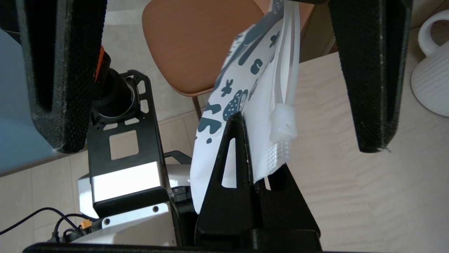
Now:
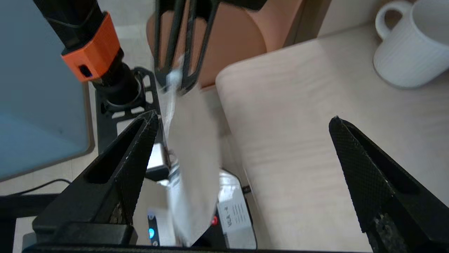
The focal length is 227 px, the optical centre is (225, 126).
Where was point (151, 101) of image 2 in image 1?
[146, 110]
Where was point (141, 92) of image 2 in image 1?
[135, 101]
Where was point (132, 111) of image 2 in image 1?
[125, 123]
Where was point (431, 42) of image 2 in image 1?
out of view
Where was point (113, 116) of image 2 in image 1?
[104, 129]
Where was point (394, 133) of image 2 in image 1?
[435, 177]
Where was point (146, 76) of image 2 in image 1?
[141, 82]
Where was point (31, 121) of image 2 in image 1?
[22, 121]
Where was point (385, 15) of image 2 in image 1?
[431, 28]
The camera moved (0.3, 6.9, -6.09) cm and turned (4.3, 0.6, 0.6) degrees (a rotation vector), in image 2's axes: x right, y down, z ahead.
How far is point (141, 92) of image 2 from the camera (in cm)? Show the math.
Same point in image 1: (135, 101)
Lens distortion: small
Without the rotation = (135, 101) rotated by (-4.3, -0.6, -0.6) degrees = (133, 119)
Parallax in y = 119 - 92 = 27 px
Pixels from centre = 119 - 126 = -7 px
Depth = (focal length × move down - pixels from centre × move ahead) / parallax = (227 × 6.9 - (-7) × (-6.09)) / 27 = (1566.3 - 42.63) / 27 = 1523.67 / 27 = 56.4 cm
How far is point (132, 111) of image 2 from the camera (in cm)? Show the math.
Same point in image 1: (125, 123)
Lens distortion: small
Without the rotation = (125, 123) rotated by (-4.3, -0.6, -0.6) degrees = (122, 141)
Parallax in y = 141 - 111 = 30 px
Pixels from centre = 141 - 126 = 15 px
Depth = (focal length × move down - pixels from centre × move ahead) / parallax = (227 × 6.9 - 15 × (-6.09)) / 30 = (1566.3 - (-91.35)) / 30 = 1657.65 / 30 = 55.3 cm
